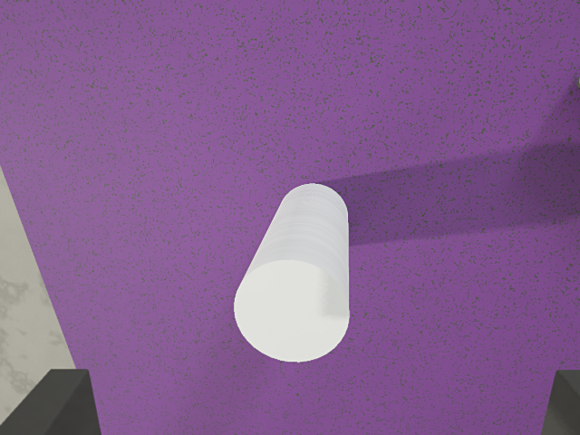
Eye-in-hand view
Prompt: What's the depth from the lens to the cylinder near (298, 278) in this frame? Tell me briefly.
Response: I'd say 4.8 inches.

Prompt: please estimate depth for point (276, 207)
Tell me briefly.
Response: Roughly 8.3 inches.

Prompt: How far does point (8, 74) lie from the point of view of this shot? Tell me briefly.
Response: Approximately 8.1 inches.

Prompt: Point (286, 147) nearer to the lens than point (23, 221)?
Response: yep

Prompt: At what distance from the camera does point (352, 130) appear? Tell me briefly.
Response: I'd estimate 7.6 inches.

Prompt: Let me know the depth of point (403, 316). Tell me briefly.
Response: Maybe 8.7 inches.

